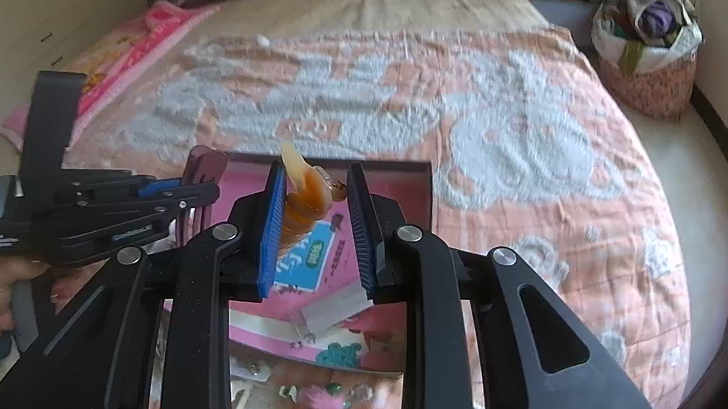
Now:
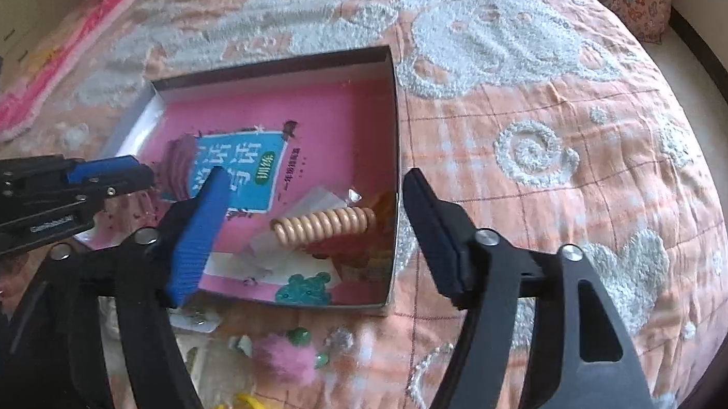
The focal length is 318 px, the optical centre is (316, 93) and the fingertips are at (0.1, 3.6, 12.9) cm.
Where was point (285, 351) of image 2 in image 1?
[323, 398]
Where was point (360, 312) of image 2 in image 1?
[380, 374]
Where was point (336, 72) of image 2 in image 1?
[381, 175]
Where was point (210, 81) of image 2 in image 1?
[265, 162]
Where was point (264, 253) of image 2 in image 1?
[310, 323]
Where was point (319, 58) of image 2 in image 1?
[369, 163]
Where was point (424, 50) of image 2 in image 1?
[459, 160]
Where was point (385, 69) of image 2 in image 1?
[424, 180]
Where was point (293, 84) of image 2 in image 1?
[343, 180]
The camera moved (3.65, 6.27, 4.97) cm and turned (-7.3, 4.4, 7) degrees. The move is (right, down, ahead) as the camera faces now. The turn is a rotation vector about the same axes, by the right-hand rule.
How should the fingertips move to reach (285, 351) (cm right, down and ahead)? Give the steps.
Match in image 1: (323, 398)
Lens distortion: too large to triangulate
Estimated depth ≈ 13.3 cm
Right of the camera ≈ -1.7 cm
Down from the camera ≈ 14.4 cm
From the fingertips = (right, down, depth) − fingertips = (-1.7, 14.4, 13.3) − (0.1, 3.6, 12.9) = (-1.8, 10.8, 0.4) cm
If I closed now, would that point be between the fingertips? no
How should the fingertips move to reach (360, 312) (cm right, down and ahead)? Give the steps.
Match in image 1: (380, 374)
Lens distortion: too large to triangulate
Estimated depth ≈ 15.4 cm
Right of the camera ≈ 2.6 cm
Down from the camera ≈ 13.0 cm
From the fingertips = (right, down, depth) − fingertips = (2.6, 13.0, 15.4) − (0.1, 3.6, 12.9) = (2.5, 9.4, 2.5) cm
If I closed now, would that point be between the fingertips? no
